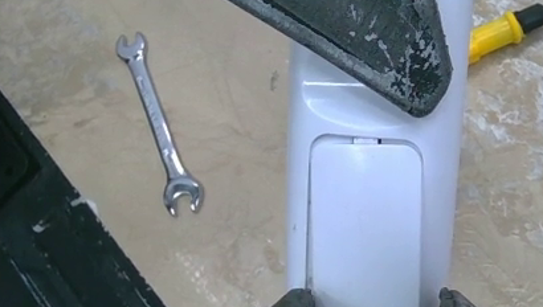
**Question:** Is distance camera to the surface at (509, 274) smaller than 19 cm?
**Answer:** No

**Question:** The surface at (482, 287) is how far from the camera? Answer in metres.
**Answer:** 0.288 m

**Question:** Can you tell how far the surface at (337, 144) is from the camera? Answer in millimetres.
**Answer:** 138 mm

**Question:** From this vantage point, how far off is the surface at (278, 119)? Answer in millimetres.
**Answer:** 361 mm

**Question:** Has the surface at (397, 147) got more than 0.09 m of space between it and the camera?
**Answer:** Yes

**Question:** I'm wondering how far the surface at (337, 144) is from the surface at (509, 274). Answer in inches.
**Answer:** 7.7 in

